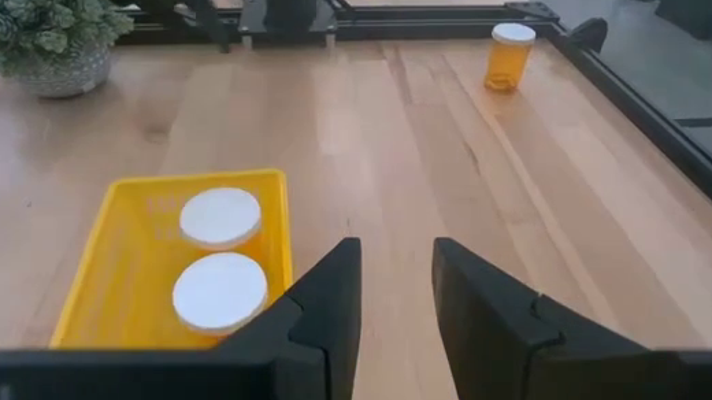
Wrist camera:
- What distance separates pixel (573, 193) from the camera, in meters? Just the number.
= 0.376
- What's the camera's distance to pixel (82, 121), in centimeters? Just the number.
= 43.1
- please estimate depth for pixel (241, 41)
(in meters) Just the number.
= 0.567
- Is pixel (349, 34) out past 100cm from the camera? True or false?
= false
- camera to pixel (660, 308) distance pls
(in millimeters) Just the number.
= 295
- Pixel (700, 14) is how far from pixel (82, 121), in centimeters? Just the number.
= 363.8
